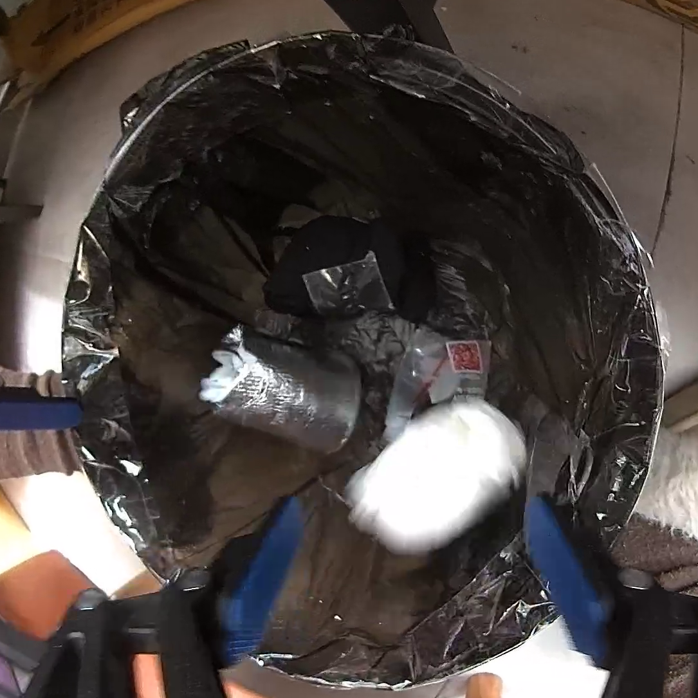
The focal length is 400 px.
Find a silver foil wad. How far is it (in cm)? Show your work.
Position in the image: (296, 394)
Edge pixels: (269, 433), (297, 346)
Size in pixels = √((297 - 269)² + (433 - 346)²) = 91 px
Physical size ≈ 5.2 cm
Distance = focal length × physical size / size in pixels = 400 × 5.2 / 91 = 22.9 cm
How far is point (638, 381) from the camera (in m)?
0.086
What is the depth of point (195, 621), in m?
0.063
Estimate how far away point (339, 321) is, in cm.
25.1
